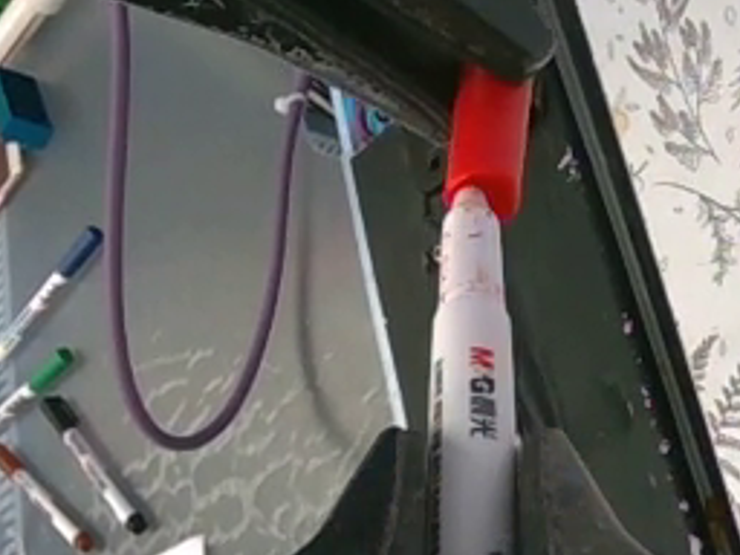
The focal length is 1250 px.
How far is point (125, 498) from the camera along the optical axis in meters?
0.704

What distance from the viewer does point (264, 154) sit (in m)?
0.678

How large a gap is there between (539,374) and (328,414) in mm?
130

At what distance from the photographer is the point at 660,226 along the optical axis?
469 millimetres

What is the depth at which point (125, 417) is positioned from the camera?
2.391ft

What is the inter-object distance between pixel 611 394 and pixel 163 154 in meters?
0.380

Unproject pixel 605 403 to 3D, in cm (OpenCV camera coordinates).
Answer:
(9.0, 4.8, 47.0)

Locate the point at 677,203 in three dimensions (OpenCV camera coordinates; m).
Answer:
(0.117, -0.028, 0.465)

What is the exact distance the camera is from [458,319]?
0.158 m

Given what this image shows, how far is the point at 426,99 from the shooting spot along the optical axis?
201 mm

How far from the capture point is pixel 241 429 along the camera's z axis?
25.21 inches

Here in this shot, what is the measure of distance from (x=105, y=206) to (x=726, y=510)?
48.8 centimetres

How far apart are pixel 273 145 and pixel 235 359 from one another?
0.376 feet

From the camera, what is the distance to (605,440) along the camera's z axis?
1.530ft

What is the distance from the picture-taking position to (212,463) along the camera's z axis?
654mm

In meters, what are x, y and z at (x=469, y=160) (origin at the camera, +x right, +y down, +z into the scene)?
(0.015, -0.017, 0.186)

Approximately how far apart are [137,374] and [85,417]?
0.190 ft
